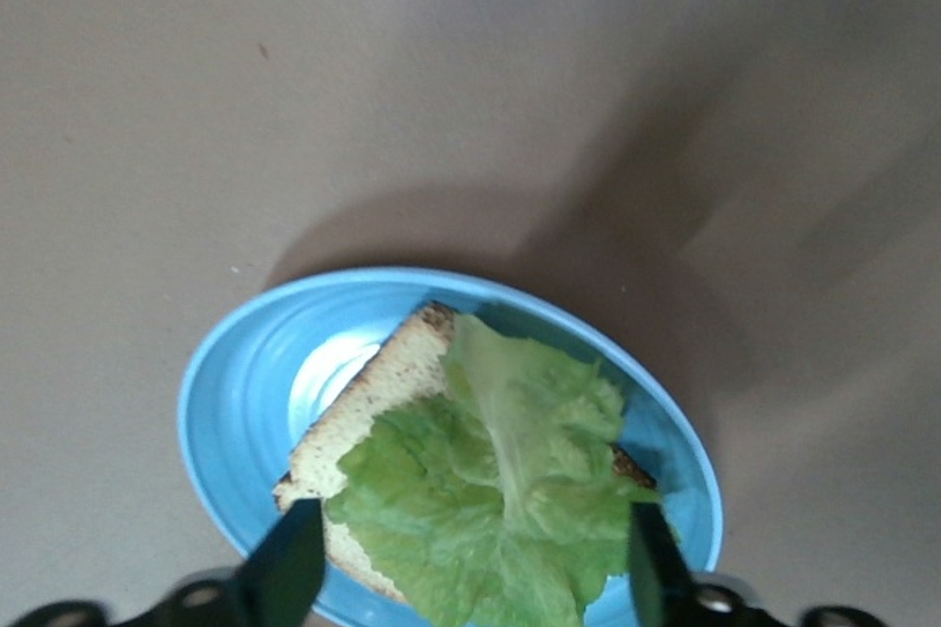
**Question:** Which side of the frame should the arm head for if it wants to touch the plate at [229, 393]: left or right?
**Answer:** left

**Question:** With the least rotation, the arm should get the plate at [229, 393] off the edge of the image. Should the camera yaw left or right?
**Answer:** right

